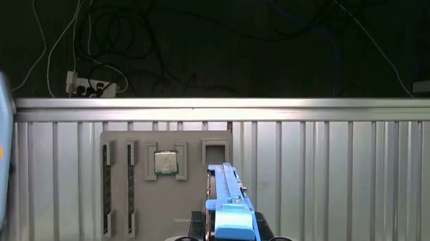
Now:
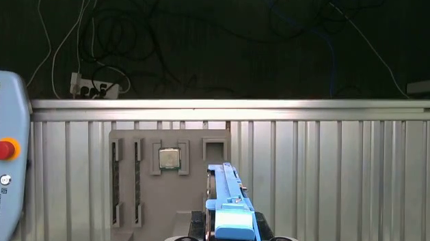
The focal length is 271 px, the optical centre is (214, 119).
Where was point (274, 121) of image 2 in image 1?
[280, 122]
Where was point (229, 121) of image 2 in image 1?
[231, 122]
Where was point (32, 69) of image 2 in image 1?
[27, 68]
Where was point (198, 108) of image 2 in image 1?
[197, 108]
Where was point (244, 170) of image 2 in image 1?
[247, 174]
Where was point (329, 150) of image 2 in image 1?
[339, 153]
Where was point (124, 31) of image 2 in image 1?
[121, 28]
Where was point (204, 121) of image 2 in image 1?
[203, 122]
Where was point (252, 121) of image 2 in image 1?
[256, 122]
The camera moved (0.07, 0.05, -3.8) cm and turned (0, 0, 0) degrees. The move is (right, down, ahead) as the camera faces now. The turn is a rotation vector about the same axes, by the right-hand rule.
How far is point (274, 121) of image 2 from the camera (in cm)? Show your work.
Same point in image 1: (280, 122)
Lens distortion: small
Corrected for the turn = (280, 122) rotated by (0, 0, 0) degrees = (280, 122)
Disparity in x = 280 − 274 = 6 px, too small to triangulate
Depth by eye ≈ 48.0 cm
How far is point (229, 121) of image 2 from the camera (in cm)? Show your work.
Same point in image 1: (231, 122)
Lens distortion: small
Corrected for the turn = (231, 122) rotated by (0, 0, 0) degrees = (231, 122)
Disparity in x = 231 − 229 = 2 px, too small to triangulate
Depth by eye ≈ 47.8 cm
